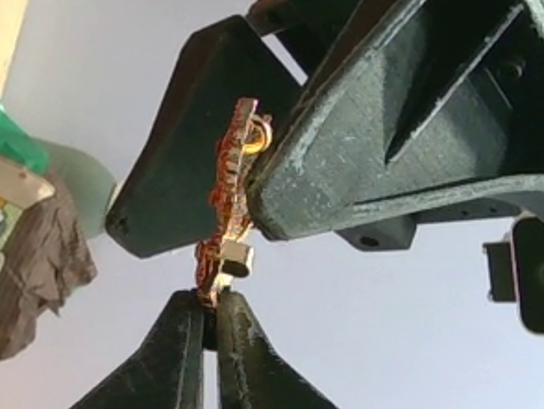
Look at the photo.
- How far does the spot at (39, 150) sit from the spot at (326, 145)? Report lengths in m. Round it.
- 0.44 m
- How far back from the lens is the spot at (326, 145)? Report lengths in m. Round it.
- 0.14 m
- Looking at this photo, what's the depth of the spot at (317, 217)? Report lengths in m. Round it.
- 0.14 m
